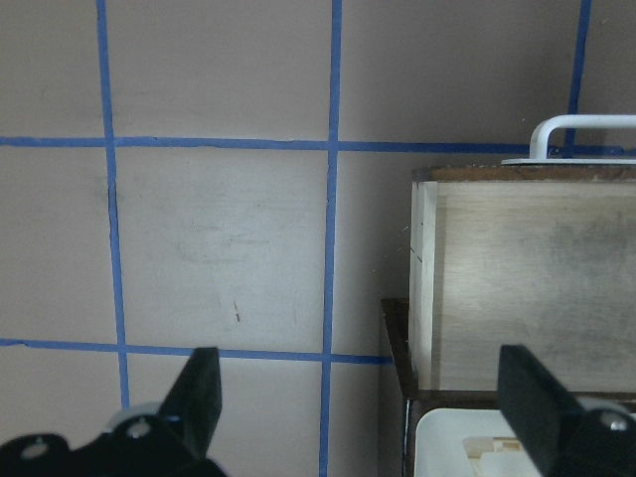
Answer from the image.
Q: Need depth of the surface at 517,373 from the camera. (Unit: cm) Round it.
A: 13
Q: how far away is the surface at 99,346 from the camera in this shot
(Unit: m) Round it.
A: 0.54
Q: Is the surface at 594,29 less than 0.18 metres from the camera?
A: No
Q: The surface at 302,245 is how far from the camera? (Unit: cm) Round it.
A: 50
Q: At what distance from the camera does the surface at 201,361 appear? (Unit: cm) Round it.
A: 13
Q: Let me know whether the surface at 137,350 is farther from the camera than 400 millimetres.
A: Yes
